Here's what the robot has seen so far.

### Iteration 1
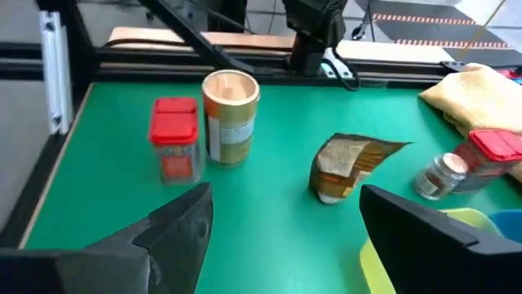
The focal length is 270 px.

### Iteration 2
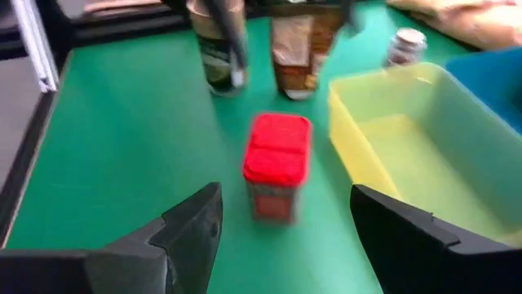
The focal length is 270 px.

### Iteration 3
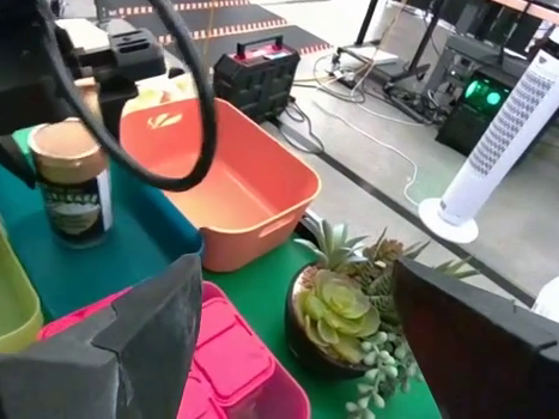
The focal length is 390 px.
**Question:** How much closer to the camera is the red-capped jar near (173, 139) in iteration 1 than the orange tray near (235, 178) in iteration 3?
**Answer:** 22.4 cm

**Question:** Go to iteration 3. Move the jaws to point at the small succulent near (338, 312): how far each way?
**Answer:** right 4.4 cm / down 12.3 cm

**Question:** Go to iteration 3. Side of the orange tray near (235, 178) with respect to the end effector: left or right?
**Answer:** left

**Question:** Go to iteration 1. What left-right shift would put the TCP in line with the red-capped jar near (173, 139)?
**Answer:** left 10.5 cm

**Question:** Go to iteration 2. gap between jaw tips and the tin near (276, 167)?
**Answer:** 7.0 cm

